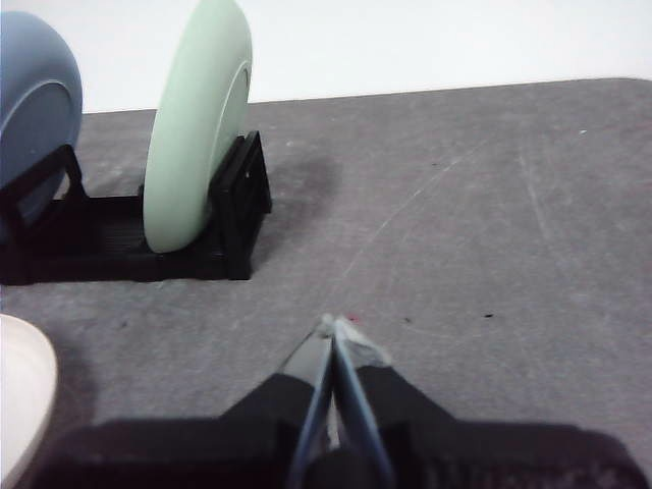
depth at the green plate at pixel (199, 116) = 269 mm
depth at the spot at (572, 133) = 544 mm
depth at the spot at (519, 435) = 56 mm
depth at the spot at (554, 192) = 431 mm
